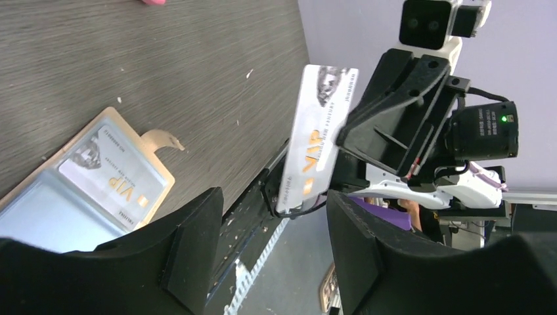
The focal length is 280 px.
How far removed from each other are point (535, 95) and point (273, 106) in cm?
53.6

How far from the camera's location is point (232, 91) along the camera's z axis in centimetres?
41.8

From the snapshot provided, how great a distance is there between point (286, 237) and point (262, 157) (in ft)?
0.58

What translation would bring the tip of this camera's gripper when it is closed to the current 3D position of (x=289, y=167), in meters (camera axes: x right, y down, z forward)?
(0.009, -0.013, 0.008)

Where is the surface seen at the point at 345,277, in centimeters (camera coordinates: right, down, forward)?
(2.5, 4.4, 10.4)

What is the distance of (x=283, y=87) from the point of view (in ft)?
1.85

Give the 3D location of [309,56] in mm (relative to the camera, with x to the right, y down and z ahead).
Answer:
(80, -259, 722)

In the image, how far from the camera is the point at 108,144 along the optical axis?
9.65 inches

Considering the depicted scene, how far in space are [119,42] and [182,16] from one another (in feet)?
0.33

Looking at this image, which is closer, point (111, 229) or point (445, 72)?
point (445, 72)

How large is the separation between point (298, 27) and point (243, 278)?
1.761 feet

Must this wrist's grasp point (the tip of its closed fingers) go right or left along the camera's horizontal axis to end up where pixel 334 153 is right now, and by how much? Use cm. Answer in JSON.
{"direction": "right", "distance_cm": 4.0}

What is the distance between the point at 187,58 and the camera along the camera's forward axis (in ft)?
1.11

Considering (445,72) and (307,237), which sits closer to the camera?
(445,72)

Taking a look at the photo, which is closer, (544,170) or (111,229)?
(111,229)

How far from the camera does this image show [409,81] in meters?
0.22

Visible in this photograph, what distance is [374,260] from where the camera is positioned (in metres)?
0.07

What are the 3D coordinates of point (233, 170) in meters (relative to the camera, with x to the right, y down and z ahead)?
(-0.066, 0.018, 0.417)

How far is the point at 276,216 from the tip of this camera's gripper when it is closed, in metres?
0.39

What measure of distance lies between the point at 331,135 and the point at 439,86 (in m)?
0.12

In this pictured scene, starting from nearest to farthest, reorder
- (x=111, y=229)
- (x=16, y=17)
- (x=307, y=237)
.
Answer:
(x=16, y=17)
(x=111, y=229)
(x=307, y=237)

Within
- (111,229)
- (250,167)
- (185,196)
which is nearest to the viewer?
(111,229)

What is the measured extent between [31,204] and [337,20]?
653 millimetres

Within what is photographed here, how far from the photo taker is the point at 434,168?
342mm

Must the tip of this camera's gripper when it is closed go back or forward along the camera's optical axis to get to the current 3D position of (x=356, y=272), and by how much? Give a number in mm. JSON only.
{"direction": "back", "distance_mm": 59}

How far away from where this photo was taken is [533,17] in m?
0.51

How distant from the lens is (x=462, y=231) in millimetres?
948
